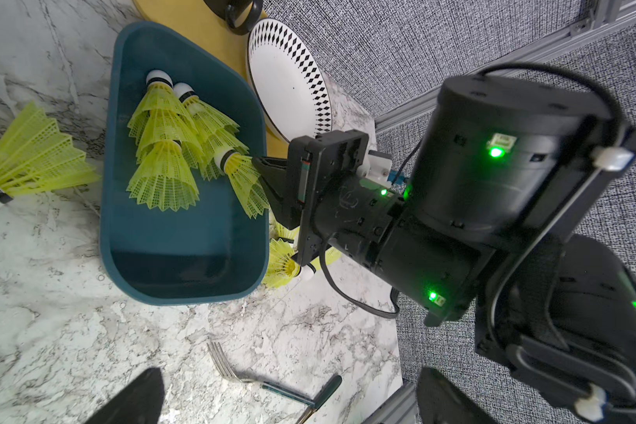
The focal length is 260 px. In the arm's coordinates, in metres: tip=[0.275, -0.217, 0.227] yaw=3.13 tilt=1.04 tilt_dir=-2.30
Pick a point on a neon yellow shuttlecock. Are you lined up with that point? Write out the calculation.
Neon yellow shuttlecock: pixel (161, 186)
Where the gripper would land, going straight down: (105, 332)
Offset right in the picture ~ 0.019 m
Offset up in the picture ~ 0.125 m
Picture right, in the arm's axes = (cos(yaw), sin(yaw)) = (cos(3.13), sin(3.13)) = (-1.000, 0.012)
Picture up, in the arm's axes = (-sin(yaw), cos(yaw)) = (-0.012, -1.000)
Move = offset right * picture right + offset up * picture up = 0.019 * (-1.000, 0.012) + 0.125 * (-0.012, -1.000) = (-0.021, -0.125) m
Goal = tip + move = (0.275, -0.217) + (-0.021, -0.125) = (0.254, -0.342) m
Distance to move = sqrt((-0.021)**2 + (-0.125)**2) = 0.127 m
Lined up (within 0.02 m)? 0.127 >= 0.02, so no
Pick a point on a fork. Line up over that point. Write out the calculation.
Fork: pixel (224, 367)
Where the gripper would land, going straight down: (105, 332)
Offset right in the picture ~ 0.122 m
Offset up in the picture ~ -0.045 m
Picture right, in the arm's axes = (cos(yaw), sin(yaw)) = (cos(3.13), sin(3.13)) = (-1.000, 0.012)
Picture up, in the arm's axes = (-sin(yaw), cos(yaw)) = (-0.012, -1.000)
Move = offset right * picture right + offset up * picture up = 0.122 * (-1.000, 0.012) + (-0.045) * (-0.012, -1.000) = (-0.121, 0.046) m
Goal = tip + move = (0.275, -0.217) + (-0.121, 0.046) = (0.154, -0.171) m
Distance to move = sqrt((-0.121)**2 + 0.046**2) = 0.129 m
Lined up to begin with (within 0.02 m)? 0.129 >= 0.02, so no
